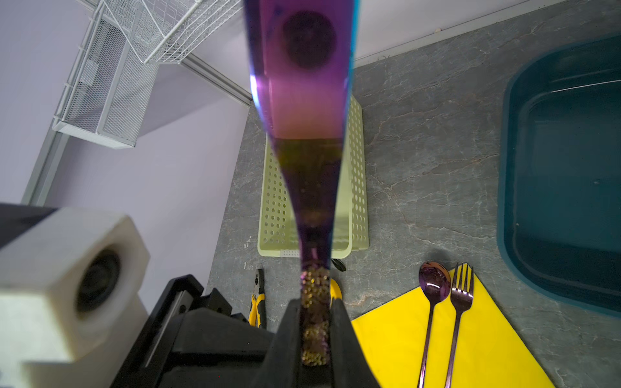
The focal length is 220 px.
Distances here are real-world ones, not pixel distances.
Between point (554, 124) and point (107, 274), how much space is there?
0.423m

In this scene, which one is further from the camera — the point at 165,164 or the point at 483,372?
the point at 165,164

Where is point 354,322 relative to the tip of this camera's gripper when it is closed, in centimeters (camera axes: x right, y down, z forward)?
(6.9, 16.1, 26.7)

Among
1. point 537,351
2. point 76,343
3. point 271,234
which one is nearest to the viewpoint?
point 76,343

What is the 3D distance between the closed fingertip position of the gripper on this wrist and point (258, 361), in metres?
0.038

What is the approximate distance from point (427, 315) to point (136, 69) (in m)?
0.649

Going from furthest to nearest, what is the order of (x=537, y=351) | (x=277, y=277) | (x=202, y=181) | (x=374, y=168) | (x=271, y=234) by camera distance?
1. (x=202, y=181)
2. (x=277, y=277)
3. (x=271, y=234)
4. (x=374, y=168)
5. (x=537, y=351)

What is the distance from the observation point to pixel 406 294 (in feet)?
1.074

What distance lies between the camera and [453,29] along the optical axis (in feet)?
1.247

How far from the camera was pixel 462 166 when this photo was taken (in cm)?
32.1

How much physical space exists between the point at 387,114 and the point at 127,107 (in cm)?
50.0

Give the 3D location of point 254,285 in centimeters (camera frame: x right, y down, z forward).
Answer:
(-14.2, 22.1, 51.7)

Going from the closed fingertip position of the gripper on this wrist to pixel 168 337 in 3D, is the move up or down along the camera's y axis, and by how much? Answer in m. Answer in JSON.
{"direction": "down", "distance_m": 0.020}

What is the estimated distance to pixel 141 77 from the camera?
435 millimetres

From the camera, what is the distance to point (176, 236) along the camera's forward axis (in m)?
0.622

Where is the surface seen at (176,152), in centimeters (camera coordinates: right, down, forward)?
(-39.3, -9.2, 62.0)

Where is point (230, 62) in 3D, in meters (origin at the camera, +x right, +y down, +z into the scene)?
(-0.242, -0.336, 0.631)

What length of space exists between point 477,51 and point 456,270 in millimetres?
315

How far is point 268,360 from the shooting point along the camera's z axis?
0.062 m

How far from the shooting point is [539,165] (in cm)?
26.6

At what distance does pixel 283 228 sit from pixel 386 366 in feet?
0.948

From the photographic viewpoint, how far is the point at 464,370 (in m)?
0.269

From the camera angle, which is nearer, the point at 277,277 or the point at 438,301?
the point at 438,301

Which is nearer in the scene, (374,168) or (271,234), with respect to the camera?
(374,168)

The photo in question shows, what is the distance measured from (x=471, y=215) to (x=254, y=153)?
0.563 metres

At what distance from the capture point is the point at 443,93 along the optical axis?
35.9 cm

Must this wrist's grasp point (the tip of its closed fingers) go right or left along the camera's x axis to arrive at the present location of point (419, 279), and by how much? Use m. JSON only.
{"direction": "right", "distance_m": 0.149}
